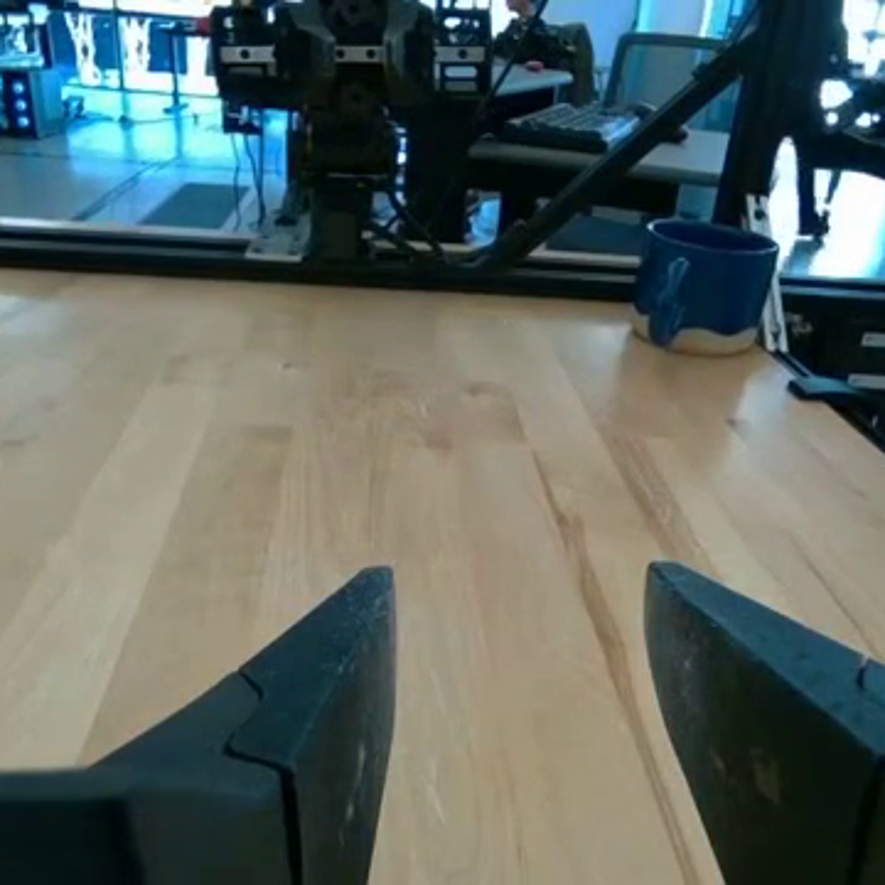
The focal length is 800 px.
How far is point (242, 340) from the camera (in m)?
0.582
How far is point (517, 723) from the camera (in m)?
0.276
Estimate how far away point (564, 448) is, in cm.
47.2
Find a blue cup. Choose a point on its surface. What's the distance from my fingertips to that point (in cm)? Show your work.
Where the fingertips would meet: at (515, 591), depth ≈ 11.0 cm
Blue cup: at (706, 274), depth ≈ 59.8 cm
Ahead = object depth - fingertip depth = 59.8 - 11.0 = 48.8 cm
Right of the fingertips ≈ 18.9 cm
Down from the fingertips ≈ -15.3 cm
Distance = √(ahead² + right² + down²) = √(48.8² + 18.9² + (-15.3)²) = 54.5 cm
